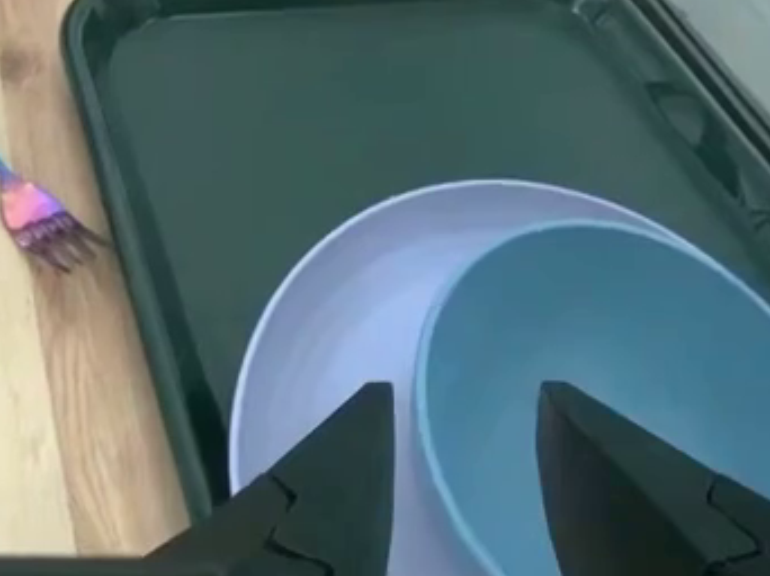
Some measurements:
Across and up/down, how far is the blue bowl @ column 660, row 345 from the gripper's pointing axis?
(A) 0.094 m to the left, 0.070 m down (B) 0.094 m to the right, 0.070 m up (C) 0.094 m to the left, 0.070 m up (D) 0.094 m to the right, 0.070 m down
D
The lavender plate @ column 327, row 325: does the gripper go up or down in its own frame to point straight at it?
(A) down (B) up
A
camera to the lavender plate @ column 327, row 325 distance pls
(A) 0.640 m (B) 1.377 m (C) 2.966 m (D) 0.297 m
D
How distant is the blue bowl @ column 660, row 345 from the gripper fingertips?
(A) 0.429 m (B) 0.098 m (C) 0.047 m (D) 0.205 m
D
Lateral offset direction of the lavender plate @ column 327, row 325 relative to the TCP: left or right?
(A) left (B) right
A
